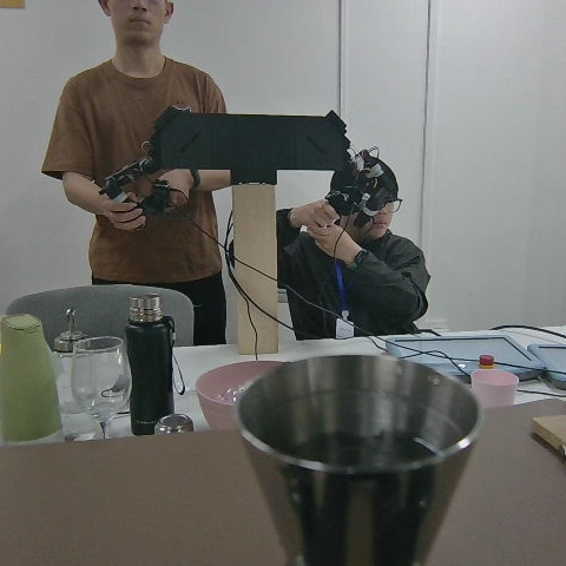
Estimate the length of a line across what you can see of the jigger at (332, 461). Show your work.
True span ~ 5.1 cm
Opposite edges: (250, 461), (466, 461)
Span in pixels = 466 - 250 = 216 px
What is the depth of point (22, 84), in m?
2.216
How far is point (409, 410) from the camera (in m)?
0.156
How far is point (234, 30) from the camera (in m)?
2.377
